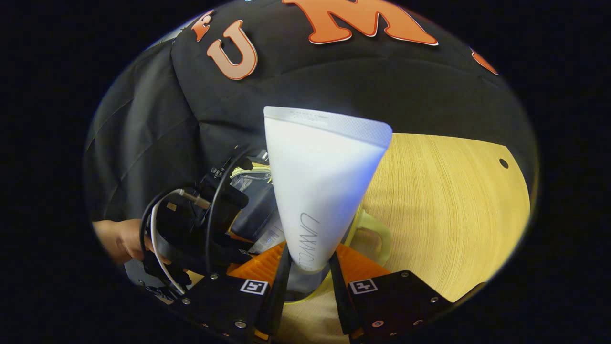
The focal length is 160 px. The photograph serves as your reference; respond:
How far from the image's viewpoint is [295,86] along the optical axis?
0.439 metres

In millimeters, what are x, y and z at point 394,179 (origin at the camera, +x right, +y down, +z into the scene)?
(215, -19, 327)

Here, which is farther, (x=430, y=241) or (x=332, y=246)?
(x=430, y=241)

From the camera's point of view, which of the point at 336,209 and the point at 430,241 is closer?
the point at 336,209

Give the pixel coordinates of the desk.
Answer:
[443, 210]

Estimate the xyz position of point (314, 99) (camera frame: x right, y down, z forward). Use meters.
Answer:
(0.043, -0.348, 0.477)

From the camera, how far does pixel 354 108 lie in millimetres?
468

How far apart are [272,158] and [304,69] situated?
0.514 meters

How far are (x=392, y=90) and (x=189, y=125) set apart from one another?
0.915 m

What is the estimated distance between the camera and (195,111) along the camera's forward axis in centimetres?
63.9

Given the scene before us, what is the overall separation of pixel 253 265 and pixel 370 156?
109mm

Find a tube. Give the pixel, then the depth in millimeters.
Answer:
[320,187], 59 millimeters

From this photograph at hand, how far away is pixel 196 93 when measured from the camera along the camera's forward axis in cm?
52.4

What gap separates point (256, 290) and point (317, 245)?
47 mm

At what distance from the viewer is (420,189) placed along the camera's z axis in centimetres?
28.0

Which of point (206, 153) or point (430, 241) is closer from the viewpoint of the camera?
point (430, 241)

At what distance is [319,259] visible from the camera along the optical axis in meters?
0.101

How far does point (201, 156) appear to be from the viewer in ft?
2.231

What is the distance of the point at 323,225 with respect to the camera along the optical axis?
0.073 meters
